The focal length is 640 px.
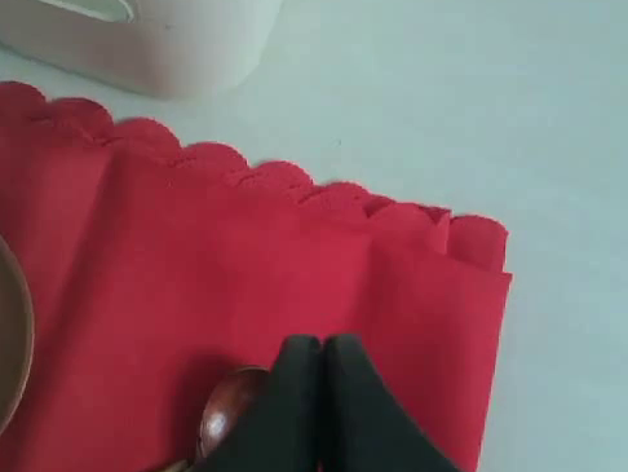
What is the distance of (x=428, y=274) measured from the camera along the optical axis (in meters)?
0.324

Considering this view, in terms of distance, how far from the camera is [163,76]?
0.310 m

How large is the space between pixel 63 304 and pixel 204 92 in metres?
0.129

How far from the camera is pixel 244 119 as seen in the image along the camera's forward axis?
34.3cm

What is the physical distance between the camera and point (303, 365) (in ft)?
0.335

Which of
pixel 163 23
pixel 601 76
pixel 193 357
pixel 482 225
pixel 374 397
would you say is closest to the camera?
pixel 374 397

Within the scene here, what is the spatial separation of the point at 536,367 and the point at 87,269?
9.09 inches

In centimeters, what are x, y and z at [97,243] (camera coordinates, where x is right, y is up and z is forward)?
(-10.7, -0.4, 31.8)

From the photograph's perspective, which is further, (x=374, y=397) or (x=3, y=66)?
(x=3, y=66)

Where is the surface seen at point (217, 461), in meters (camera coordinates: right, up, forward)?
(-0.011, -0.026, 0.077)

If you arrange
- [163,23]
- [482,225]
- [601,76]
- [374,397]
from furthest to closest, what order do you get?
1. [601,76]
2. [482,225]
3. [163,23]
4. [374,397]

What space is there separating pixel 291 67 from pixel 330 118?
0.036m

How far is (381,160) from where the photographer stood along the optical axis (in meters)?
0.346

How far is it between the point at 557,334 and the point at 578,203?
0.239 feet

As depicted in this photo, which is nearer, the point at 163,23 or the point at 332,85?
the point at 163,23

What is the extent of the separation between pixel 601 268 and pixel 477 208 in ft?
0.239

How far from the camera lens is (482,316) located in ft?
1.052

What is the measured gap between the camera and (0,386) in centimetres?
29.5

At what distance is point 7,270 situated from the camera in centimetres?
30.3

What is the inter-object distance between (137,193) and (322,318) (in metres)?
0.113

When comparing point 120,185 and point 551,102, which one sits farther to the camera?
point 551,102

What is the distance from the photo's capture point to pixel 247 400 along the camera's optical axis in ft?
0.993

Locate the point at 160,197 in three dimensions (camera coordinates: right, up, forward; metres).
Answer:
(-0.078, 0.020, 0.325)
